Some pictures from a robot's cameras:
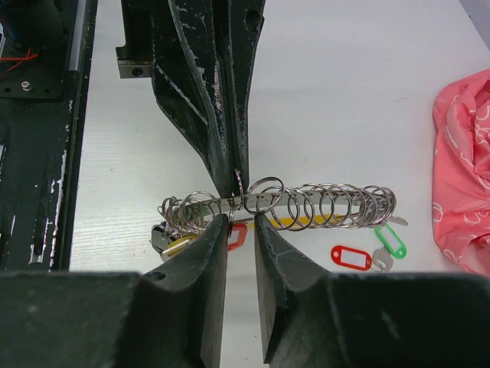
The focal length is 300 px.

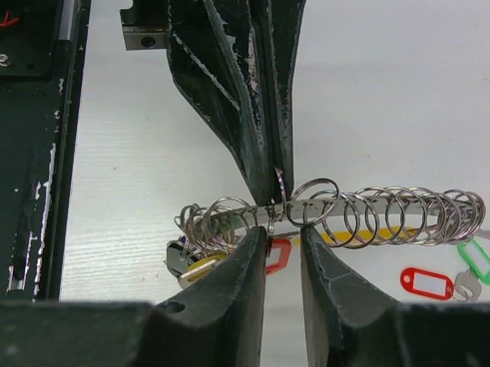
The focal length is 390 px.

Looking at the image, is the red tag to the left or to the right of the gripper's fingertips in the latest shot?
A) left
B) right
B
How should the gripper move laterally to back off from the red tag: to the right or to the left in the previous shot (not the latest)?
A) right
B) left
B
